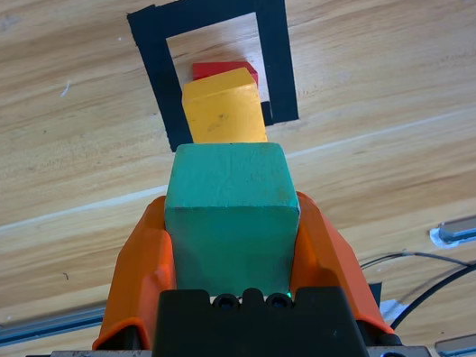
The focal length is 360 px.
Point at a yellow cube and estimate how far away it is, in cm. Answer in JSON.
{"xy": [224, 108], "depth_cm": 18.5}
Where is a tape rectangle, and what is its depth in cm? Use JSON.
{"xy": [272, 41], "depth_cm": 24.4}
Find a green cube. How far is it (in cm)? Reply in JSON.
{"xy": [230, 215], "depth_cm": 10.7}
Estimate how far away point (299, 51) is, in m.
0.249
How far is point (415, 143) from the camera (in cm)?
29.1
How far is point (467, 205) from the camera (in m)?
0.328
